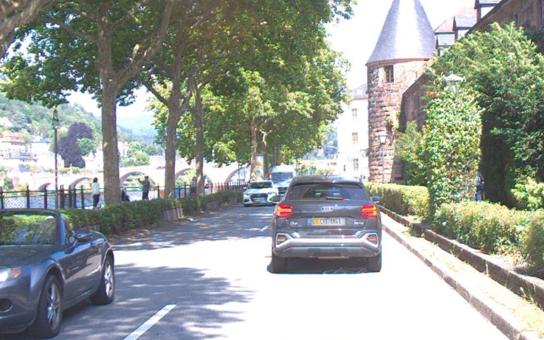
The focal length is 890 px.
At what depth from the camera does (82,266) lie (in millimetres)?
9917

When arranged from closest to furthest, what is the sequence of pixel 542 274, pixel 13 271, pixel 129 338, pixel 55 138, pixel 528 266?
pixel 129 338, pixel 13 271, pixel 542 274, pixel 528 266, pixel 55 138

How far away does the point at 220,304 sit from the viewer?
421 inches

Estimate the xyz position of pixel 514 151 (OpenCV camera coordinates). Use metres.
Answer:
(8.09, -0.60, 29.21)

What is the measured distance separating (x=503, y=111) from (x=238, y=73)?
37.4 metres

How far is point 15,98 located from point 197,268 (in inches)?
1384

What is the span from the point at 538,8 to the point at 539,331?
94.8 feet

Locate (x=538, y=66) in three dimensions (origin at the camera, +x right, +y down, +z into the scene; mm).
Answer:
(8731, -3247, 28617)

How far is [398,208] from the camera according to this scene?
103ft

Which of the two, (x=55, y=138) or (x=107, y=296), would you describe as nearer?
(x=107, y=296)

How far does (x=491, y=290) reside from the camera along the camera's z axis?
410 inches

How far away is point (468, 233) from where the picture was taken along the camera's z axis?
15.3m

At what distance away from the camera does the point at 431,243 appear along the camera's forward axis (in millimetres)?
18182

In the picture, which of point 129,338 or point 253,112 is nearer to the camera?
point 129,338

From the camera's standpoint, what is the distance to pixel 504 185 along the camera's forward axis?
32.2 meters

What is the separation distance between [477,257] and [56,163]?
22.4m

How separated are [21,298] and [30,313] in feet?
0.83

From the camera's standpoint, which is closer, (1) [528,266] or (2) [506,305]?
(2) [506,305]

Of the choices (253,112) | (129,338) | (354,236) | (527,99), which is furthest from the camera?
(253,112)

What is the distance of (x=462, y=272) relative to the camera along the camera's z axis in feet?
40.6

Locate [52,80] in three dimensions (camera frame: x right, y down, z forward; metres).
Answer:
(-10.83, -4.27, 45.74)

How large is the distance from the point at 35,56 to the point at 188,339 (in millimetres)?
41210

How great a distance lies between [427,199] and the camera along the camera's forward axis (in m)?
22.9
